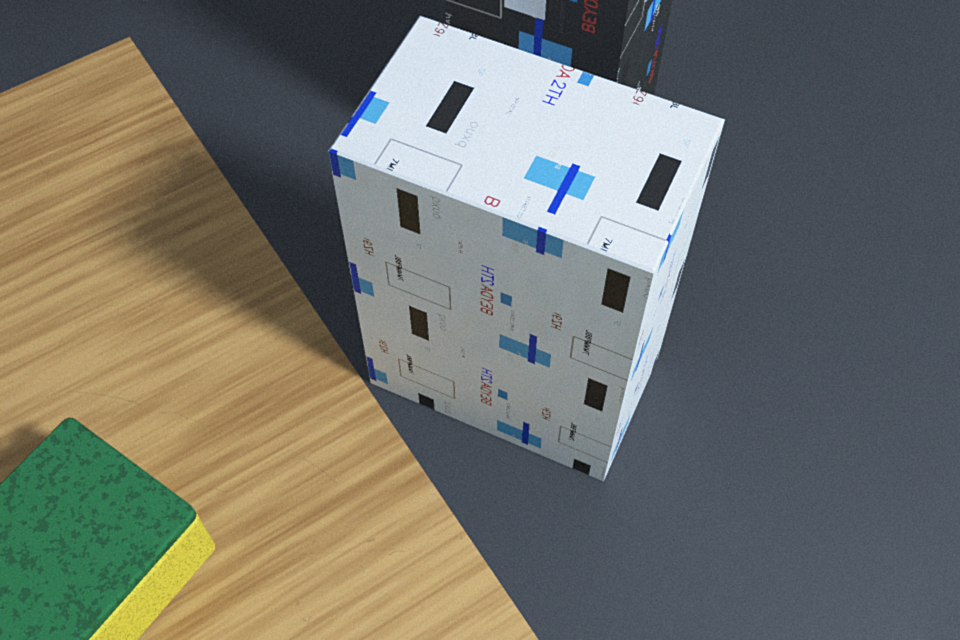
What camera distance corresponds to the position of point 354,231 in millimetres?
368

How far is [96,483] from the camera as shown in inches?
15.76

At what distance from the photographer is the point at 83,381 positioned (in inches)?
18.33

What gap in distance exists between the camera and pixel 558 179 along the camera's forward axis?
329mm

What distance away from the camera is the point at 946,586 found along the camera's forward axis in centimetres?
42.2

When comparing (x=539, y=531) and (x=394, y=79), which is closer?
(x=394, y=79)

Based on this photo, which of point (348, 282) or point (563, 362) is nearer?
point (563, 362)

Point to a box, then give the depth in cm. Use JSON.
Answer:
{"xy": [517, 237], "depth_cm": 32.9}

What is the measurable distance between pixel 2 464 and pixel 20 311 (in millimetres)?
71

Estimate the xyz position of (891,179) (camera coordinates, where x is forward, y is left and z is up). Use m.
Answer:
(0.518, -0.188, 0.064)

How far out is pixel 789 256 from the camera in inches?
19.56

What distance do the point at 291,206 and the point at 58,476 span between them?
0.166m

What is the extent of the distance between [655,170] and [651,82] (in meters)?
0.186

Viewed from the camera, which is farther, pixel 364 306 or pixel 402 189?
pixel 364 306

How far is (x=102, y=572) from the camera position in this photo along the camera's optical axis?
1.260ft

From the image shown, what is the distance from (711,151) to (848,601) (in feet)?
0.612

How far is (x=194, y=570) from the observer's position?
42.1 cm

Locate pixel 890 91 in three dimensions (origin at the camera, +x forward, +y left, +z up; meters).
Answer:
(0.545, -0.198, 0.110)
